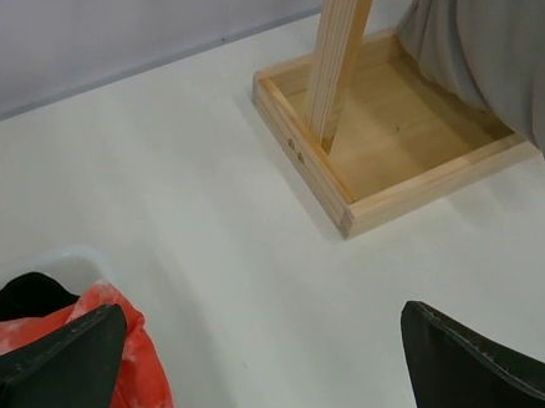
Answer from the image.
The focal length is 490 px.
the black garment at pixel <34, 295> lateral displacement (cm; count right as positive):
-17.4
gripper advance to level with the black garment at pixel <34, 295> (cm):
13.2
